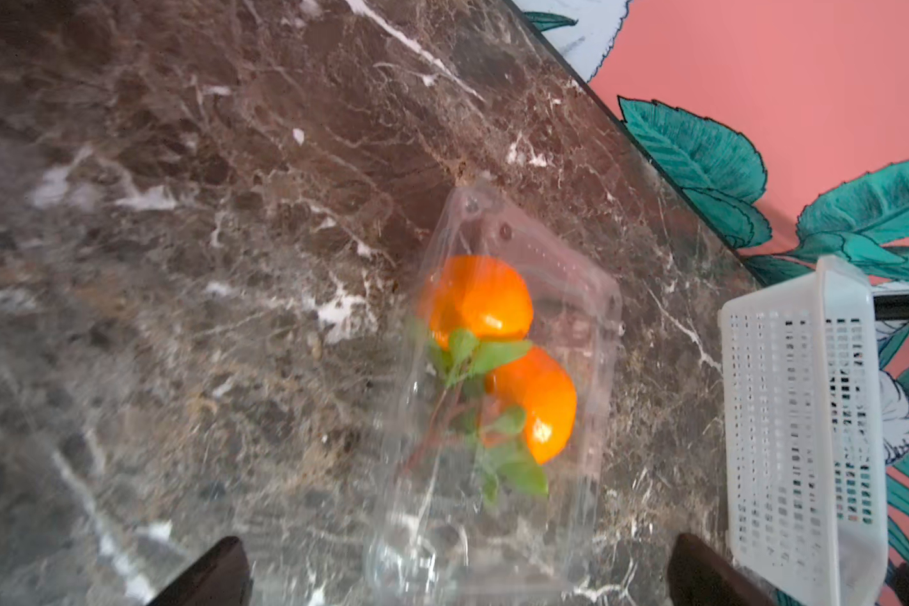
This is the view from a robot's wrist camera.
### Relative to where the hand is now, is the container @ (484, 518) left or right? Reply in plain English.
Looks like right.

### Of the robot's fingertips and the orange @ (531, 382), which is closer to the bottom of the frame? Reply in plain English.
The robot's fingertips are closer to the bottom edge than the orange @ (531, 382).

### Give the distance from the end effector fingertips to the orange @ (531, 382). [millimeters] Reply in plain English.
Something like 145 mm.

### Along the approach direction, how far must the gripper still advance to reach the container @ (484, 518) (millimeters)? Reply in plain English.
Approx. 128 mm.

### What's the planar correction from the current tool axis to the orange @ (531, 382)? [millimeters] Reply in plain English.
The sideways and vertical offset from the gripper's axis to the orange @ (531, 382) is 42 mm to the right and 48 mm down.

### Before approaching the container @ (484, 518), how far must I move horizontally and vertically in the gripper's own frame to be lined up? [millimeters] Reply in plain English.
Shift 19 mm to the right and 145 mm down.

